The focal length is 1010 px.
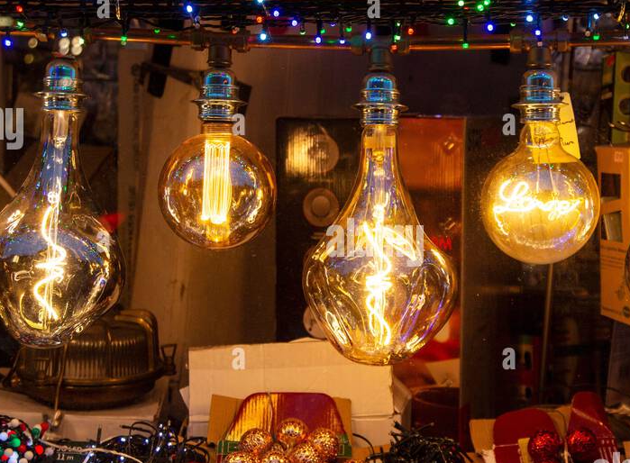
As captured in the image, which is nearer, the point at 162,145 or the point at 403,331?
the point at 403,331

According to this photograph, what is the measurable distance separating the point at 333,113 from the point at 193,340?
2.52 ft

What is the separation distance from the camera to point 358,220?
161cm

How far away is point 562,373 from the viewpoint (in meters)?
2.85

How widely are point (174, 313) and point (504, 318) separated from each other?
965 millimetres

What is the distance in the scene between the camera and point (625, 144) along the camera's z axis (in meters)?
2.64

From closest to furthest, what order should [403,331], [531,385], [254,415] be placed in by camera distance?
[403,331] < [254,415] < [531,385]

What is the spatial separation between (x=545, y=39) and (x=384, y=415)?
121 centimetres

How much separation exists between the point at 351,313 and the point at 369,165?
9.5 inches

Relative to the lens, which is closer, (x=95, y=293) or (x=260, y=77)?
(x=95, y=293)

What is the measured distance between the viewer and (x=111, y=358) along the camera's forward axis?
8.73 feet

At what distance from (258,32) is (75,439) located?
127cm

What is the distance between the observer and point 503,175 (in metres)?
1.61

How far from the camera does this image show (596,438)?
2.21m

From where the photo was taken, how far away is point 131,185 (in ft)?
10.2

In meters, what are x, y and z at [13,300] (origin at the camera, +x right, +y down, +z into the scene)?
(-0.48, 0.11, 1.65)

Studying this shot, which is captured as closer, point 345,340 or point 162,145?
point 345,340

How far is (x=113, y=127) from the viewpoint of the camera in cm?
313

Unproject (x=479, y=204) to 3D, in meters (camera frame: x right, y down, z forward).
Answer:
(0.47, -0.08, 2.85)

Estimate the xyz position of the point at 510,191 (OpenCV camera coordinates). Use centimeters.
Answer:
(31, -6, 160)

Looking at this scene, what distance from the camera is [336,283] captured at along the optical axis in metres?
1.59

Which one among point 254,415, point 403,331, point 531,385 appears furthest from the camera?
point 531,385

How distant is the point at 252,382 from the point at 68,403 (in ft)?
1.63
